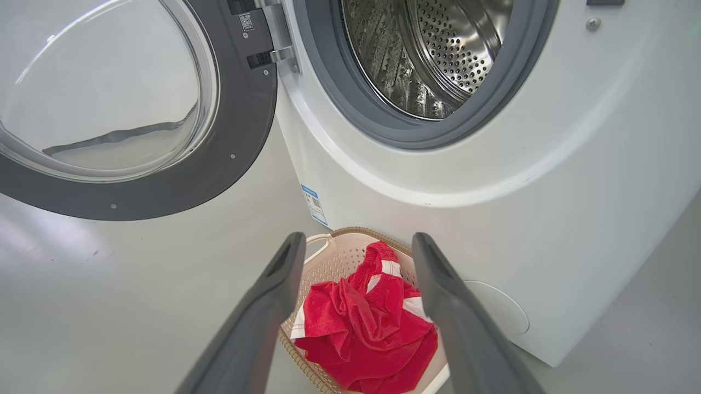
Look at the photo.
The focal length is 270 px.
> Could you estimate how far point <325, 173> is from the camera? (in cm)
56.4 cm
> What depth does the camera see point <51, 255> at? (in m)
0.919 m
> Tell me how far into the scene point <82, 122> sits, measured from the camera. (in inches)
13.5 in
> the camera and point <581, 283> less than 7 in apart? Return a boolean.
false
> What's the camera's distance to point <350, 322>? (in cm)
36.6 cm
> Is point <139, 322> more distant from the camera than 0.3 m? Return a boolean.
true
